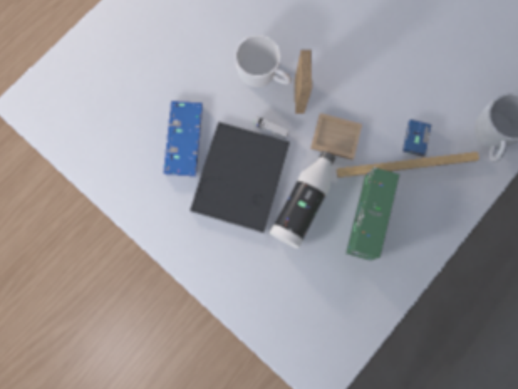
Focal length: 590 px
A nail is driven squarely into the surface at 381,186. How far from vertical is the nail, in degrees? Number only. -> 0
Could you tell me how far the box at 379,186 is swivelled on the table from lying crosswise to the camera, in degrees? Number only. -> 74
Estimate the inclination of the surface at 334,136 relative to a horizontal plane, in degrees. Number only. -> 1
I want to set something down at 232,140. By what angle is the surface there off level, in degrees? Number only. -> 0
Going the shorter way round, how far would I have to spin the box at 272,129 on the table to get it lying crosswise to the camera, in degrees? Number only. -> 26
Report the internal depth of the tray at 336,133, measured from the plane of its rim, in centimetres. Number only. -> 0.8
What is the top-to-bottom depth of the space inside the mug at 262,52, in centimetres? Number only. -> 6.6
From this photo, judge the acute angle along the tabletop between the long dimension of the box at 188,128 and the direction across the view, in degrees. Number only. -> 86
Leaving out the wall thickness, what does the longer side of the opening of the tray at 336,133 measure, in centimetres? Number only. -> 7.0
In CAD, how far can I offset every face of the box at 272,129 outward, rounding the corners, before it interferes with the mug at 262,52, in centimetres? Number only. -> 6.3
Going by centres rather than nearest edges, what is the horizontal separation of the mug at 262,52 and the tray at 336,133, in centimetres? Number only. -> 20.9
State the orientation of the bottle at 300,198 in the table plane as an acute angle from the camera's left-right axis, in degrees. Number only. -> 62
